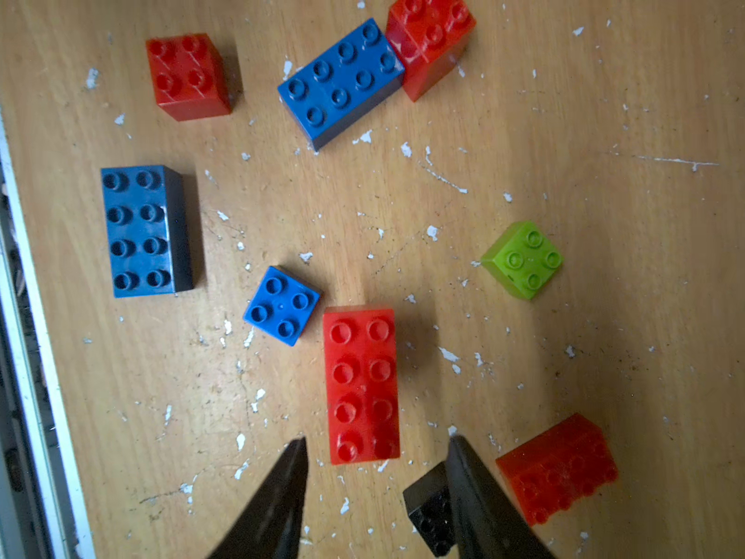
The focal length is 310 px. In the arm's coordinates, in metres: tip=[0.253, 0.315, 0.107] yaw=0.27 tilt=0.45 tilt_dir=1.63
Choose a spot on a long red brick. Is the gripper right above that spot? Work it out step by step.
Long red brick: at (361, 384)
Where the gripper would land: (362, 401)
Error right in the picture ≈ 0.000 m
Error up in the picture ≈ 0.007 m
Picture right, in the arm's axes = (cos(yaw), sin(yaw)) = (cos(0.27), sin(0.27)) = (0.964, 0.267)
Picture up, in the arm's axes = (-sin(yaw), cos(yaw)) = (-0.267, 0.964)
Move = error right × picture right + error up × picture up = 0.000 × (0.964, 0.267) + 0.007 × (-0.267, 0.964) = (-0.002, 0.007) m
New position = tip + move = (0.253, 0.315) + (-0.002, 0.007) = (0.251, 0.322) m
Distance to move = √((-0.002)² + 0.007²) = 0.007 m
Lined up (within 0.02 m)? 0.007 < 0.02, so yes
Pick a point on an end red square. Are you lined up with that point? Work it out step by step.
End red square: at (428, 44)
Where the gripper would land: (362, 401)
Error right in the picture ≈ 0.032 m
Error up in the picture ≈ 0.154 m
Picture right, in the arm's axes = (cos(yaw), sin(yaw)) = (cos(0.27), sin(0.27)) = (0.964, 0.267)
Picture up, in the arm's axes = (-sin(yaw), cos(yaw)) = (-0.267, 0.964)
Move = error right × picture right + error up × picture up = 0.032 × (0.964, 0.267) + 0.154 × (-0.267, 0.964) = (-0.010, 0.157) m
New position = tip + move = (0.253, 0.315) + (-0.010, 0.157) = (0.243, 0.472) m
Distance to move = √((-0.010)² + 0.157²) = 0.157 m
Lined up (within 0.02 m)? 0.157 ≥ 0.02, so no
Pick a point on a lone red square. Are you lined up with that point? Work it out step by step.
Lone red square: at (187, 76)
Where the gripper would land: (362, 401)
Error right in the picture ≈ -0.087 m
Error up in the picture ≈ 0.143 m
Picture right, in the arm's axes = (cos(yaw), sin(yaw)) = (cos(0.27), sin(0.27)) = (0.964, 0.267)
Picture up, in the arm's axes = (-sin(yaw), cos(yaw)) = (-0.267, 0.964)
Move = error right × picture right + error up × picture up = -0.087 × (0.964, 0.267) + 0.143 × (-0.267, 0.964) = (-0.122, 0.115) m
New position = tip + move = (0.253, 0.315) + (-0.122, 0.115) = (0.131, 0.430) m
Distance to move = √((-0.122)² + 0.115²) = 0.168 m
Lined up (within 0.02 m)? 0.168 ≥ 0.02, so no
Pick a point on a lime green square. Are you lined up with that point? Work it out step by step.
Lime green square: at (523, 259)
Where the gripper would land: (362, 401)
Error right in the picture ≈ 0.092 m
Error up in the picture ≈ 0.059 m
Picture right, in the arm's axes = (cos(yaw), sin(yaw)) = (cos(0.27), sin(0.27)) = (0.964, 0.267)
Picture up, in the arm's axes = (-sin(yaw), cos(yaw)) = (-0.267, 0.964)
Move = error right × picture right + error up × picture up = 0.092 × (0.964, 0.267) + 0.059 × (-0.267, 0.964) = (0.073, 0.081) m
New position = tip + move = (0.253, 0.315) + (0.073, 0.081) = (0.326, 0.396) m
Distance to move = √(0.073² + 0.081²) = 0.109 m
Lined up (within 0.02 m)? 0.109 ≥ 0.02, so no
